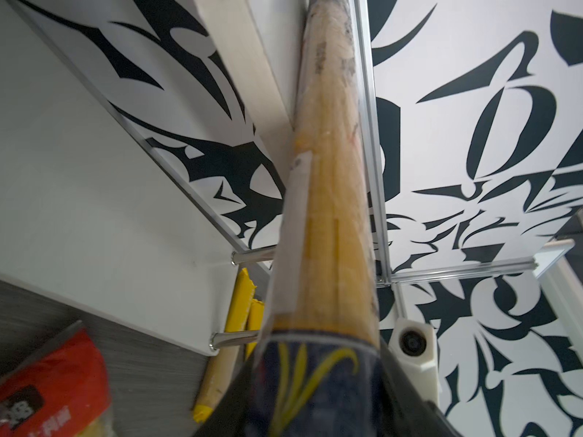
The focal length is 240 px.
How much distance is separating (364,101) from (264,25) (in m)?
0.350

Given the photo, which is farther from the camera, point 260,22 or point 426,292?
point 426,292

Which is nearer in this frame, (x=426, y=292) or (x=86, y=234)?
(x=86, y=234)

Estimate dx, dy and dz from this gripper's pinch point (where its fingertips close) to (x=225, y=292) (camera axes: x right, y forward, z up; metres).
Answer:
(-0.142, 0.429, -0.093)

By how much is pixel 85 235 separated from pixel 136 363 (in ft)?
0.712

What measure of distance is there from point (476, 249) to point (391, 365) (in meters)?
0.925

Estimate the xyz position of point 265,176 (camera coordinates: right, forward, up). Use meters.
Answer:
(-0.056, 0.570, 0.092)

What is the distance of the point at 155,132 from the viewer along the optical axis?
48.9cm

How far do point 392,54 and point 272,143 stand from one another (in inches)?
13.67

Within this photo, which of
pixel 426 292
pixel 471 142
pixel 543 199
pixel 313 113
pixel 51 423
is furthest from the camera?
pixel 426 292

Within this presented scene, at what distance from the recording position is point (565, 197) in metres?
0.550

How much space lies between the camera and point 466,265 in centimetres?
86.3

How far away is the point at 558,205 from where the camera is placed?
0.571 meters

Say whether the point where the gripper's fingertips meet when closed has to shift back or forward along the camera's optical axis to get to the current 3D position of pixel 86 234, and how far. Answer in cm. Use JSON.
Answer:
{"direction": "forward", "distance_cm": 20.5}

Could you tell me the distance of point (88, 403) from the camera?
0.297 m

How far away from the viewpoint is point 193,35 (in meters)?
0.356

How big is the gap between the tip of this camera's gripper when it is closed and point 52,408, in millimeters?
318

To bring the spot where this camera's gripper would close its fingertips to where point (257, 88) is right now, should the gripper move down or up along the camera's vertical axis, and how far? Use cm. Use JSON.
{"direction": "up", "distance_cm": 9.4}

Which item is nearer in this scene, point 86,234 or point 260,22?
point 260,22

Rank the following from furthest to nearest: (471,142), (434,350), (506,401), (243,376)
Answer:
(506,401)
(471,142)
(434,350)
(243,376)

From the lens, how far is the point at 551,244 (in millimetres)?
941

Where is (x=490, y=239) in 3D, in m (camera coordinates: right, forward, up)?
(0.639, 0.719, -0.062)

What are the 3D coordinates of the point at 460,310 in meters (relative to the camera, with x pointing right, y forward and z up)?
(0.609, 0.829, -0.310)

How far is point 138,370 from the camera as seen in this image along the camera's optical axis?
1.336 ft

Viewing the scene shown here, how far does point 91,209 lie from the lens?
0.308 metres

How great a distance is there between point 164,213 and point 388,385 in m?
0.407

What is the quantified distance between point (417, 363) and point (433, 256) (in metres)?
0.761
